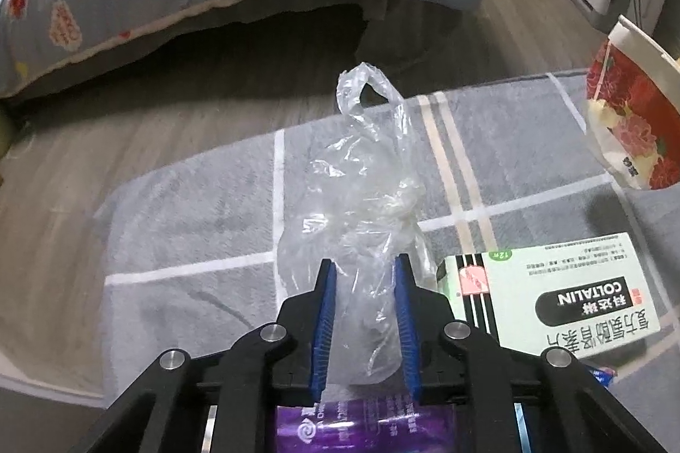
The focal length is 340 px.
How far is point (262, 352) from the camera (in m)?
0.068
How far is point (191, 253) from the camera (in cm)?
20.9
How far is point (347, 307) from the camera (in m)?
0.114
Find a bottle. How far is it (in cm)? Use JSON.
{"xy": [386, 427], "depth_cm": 12.1}
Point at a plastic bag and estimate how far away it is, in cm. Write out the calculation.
Pixel: (365, 191)
Edges: (282, 235), (415, 216)
Apparent size = sqrt((415 - 282)**2 + (235 - 216)**2) = 134 px
Physical size ~ 5.5 cm
Distance = focal length * physical size / apparent size = 340 * 5.5 / 134 = 14.0 cm
